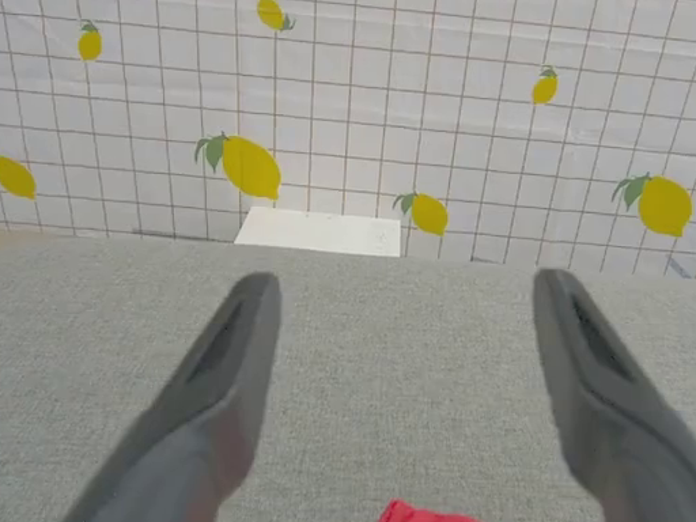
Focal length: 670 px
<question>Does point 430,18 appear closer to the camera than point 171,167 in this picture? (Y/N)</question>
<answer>Y</answer>
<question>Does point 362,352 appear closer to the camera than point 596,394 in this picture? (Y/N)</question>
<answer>N</answer>
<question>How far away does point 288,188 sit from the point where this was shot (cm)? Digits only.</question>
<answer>96.8</answer>
